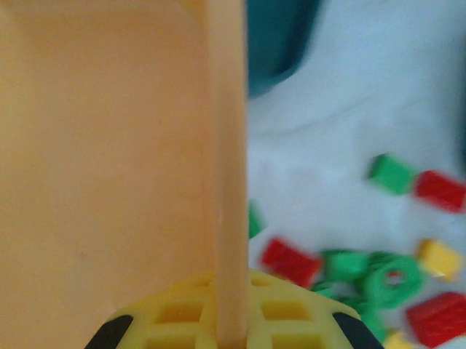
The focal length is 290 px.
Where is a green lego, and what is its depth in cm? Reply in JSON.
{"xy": [395, 176], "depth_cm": 30.0}
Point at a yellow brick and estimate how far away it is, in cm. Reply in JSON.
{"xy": [439, 259], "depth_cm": 29.4}
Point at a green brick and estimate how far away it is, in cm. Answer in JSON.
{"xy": [256, 225], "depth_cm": 28.0}
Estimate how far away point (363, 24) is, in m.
0.34
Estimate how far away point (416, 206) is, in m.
0.32
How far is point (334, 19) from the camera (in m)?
0.33
